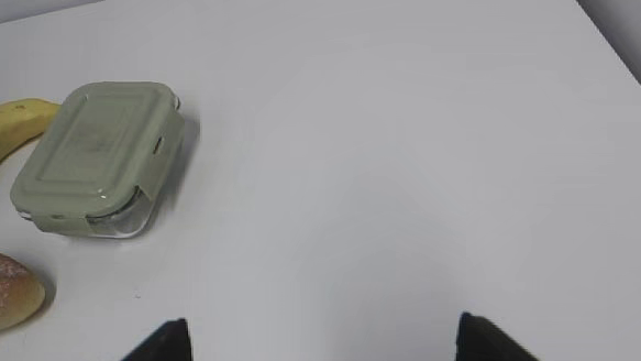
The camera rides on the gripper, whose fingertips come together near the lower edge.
[request] So is the bread at <9, 294> left of the fingers, or right of them?
[reply] The answer is left.
[request] Forward distance along the gripper's axis, fingertips to the bread at <9, 294>?
[reply] About 9.1 in.
